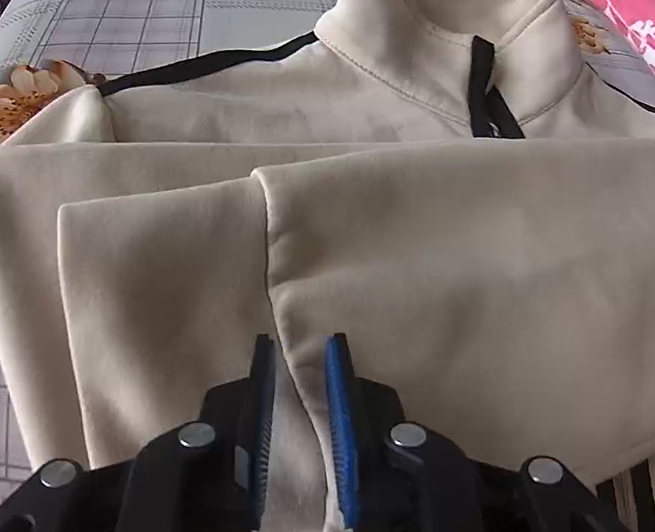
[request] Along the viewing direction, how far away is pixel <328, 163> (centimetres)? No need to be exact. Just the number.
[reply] 16
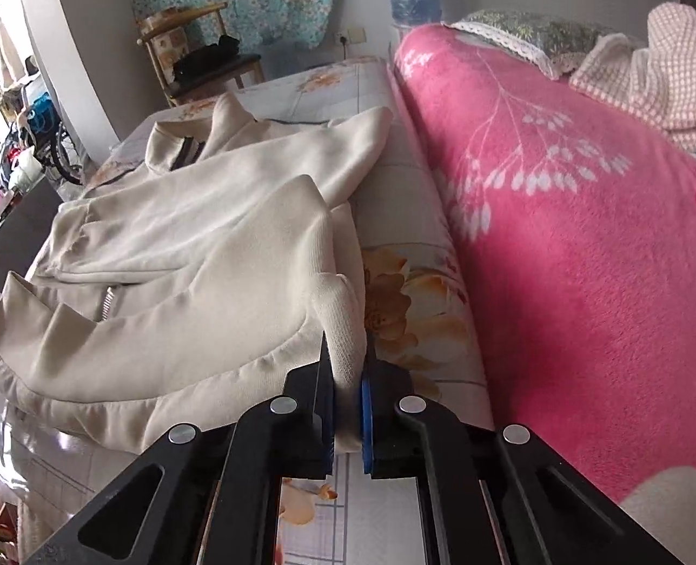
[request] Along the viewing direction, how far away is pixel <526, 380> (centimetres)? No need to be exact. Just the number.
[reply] 15
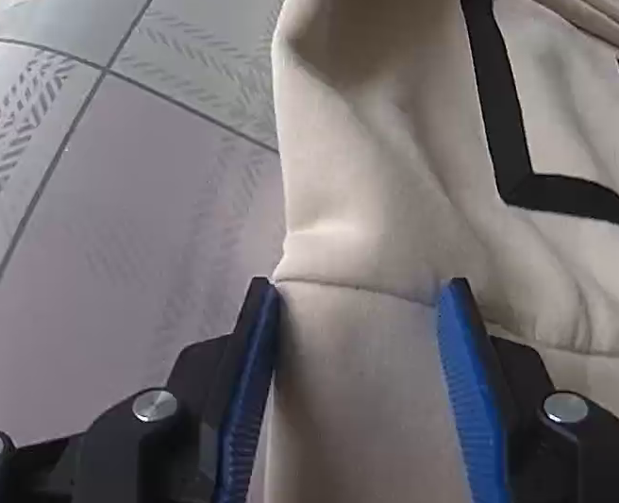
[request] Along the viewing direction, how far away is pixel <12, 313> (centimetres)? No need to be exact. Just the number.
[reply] 11
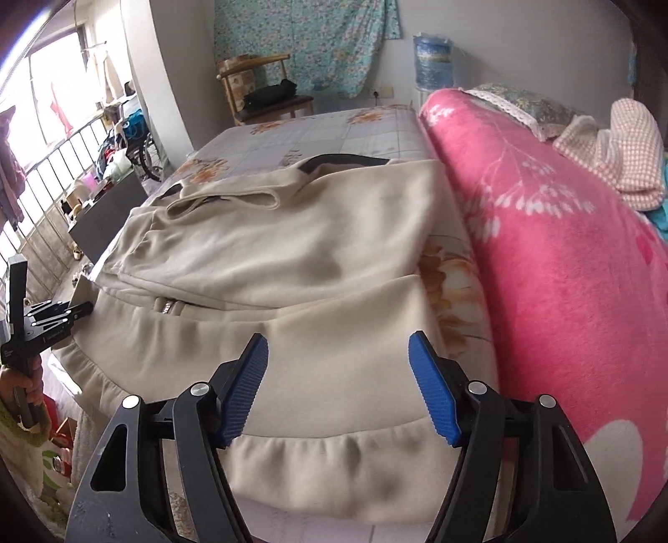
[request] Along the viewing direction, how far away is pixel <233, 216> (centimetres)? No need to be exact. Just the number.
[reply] 28
